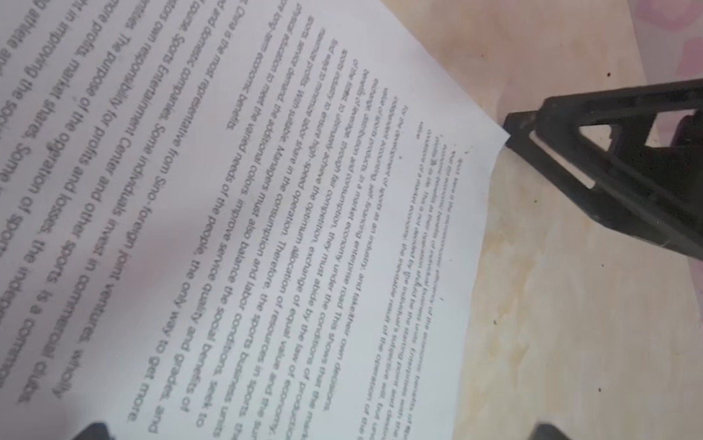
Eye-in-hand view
Input: How far is the spot at (303, 277) located from the spot at (452, 10)?
A. 0.475 meters
B. 0.235 meters
C. 0.334 meters
D. 0.165 meters
Output: D. 0.165 meters
Input: Need depth of the spot at (452, 10) from the camera.
A. 0.234 meters
B. 0.396 meters
C. 0.669 meters
Output: A. 0.234 meters
Input: Estimate depth: the spot at (39, 200).
A. 0.052 meters
B. 0.186 meters
C. 0.351 meters
D. 0.099 meters
Output: D. 0.099 meters
Input: Depth to the spot at (483, 153), please.
A. 0.383 meters
B. 0.240 meters
C. 0.611 meters
D. 0.974 meters
Output: B. 0.240 meters
Input: which is deeper the spot at (303, 277) or the spot at (220, 435)
A. the spot at (303, 277)
B. the spot at (220, 435)
Output: A. the spot at (303, 277)
